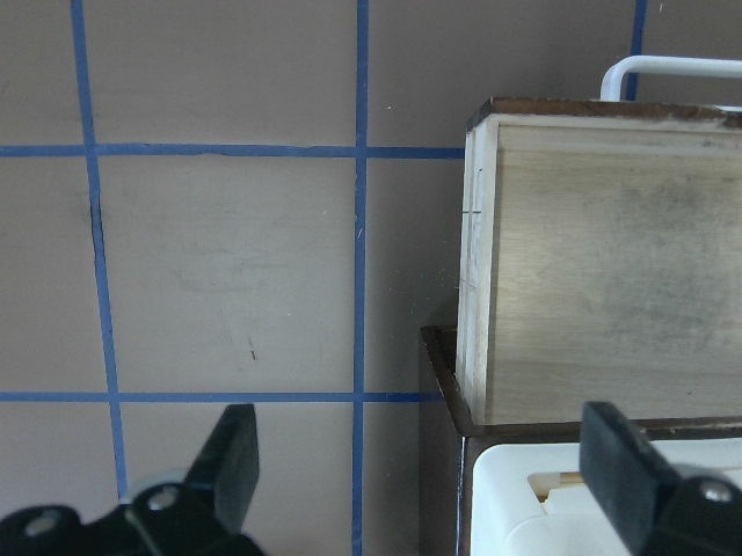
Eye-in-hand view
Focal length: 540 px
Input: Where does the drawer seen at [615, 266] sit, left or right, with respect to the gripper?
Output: Right.
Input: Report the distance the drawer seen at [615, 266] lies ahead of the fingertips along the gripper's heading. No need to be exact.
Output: 0.24 m.
